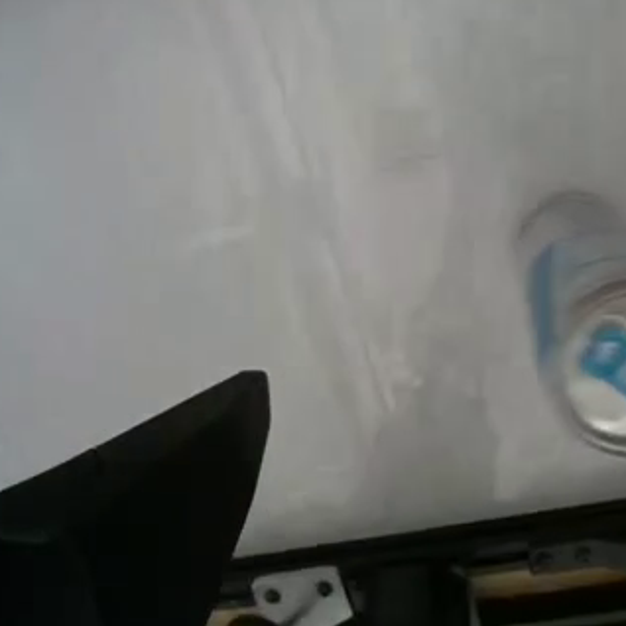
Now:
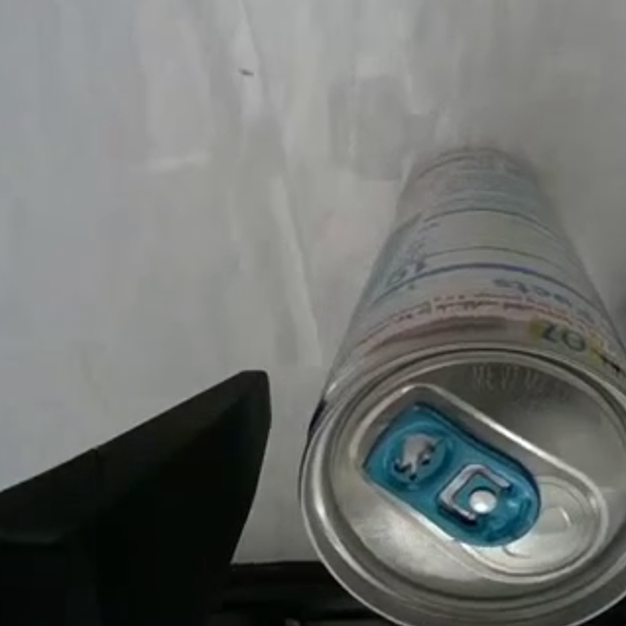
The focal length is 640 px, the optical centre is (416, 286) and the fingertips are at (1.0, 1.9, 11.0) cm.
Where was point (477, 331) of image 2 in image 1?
out of view
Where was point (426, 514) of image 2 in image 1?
[619, 390]
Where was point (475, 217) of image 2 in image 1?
[597, 234]
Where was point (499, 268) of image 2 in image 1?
[623, 258]
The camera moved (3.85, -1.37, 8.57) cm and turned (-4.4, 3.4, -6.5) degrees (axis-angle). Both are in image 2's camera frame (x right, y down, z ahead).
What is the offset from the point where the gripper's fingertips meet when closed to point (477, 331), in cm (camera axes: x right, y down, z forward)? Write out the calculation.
In image 1: out of view, so can't triangulate
Estimated depth ≈ 8.5 cm
Right of the camera = (x - centre x) × depth / focal length = (477 - 416) × 8.5 / 640 = 0.8 cm
Down from the camera = (y - centre y) × depth / focal length = (331 - 286) × 8.5 / 640 = 0.6 cm
From the fingertips = (right, down, depth) - fingertips = (0.8, 0.6, 8.5) - (1.0, 1.9, 11.0) = (-0.2, -1.3, -2.5) cm
Would closing now pinch that exact spot? no
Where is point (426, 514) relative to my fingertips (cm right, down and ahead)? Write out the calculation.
In image 1: (619, 390)
Lens distortion: small
Without the rotation = (619, 390) rotated by (4.4, -3.4, 6.5) degrees = (566, 358)
Disparity in y = 358 - 514 = -156 px
Pixels from centre = 358 - 286 = 72 px
Depth = (focal length × move down - pixels from centre × move ahead) / disparity = (640 × (-1.37) - 72 × 8.57) / (-156) = (-876.8 - 617.04) / (-156) = -1493.84 / (-156) = 9.6 cm
Right of the camera = (x - centre x) × depth / focal length = (426 - 416) × 9.6 / 640 = 0.1 cm
Down from the camera = (y - centre y) × depth / focal length = (514 - 286) × 9.6 / 640 = 3.4 cm
From the fingertips = (right, down, depth) - fingertips = (0.1, 3.4, 9.6) - (1.0, 1.9, 11.0) = (-0.9, 1.5, -1.4) cm
Would closing now pinch that exact spot? yes
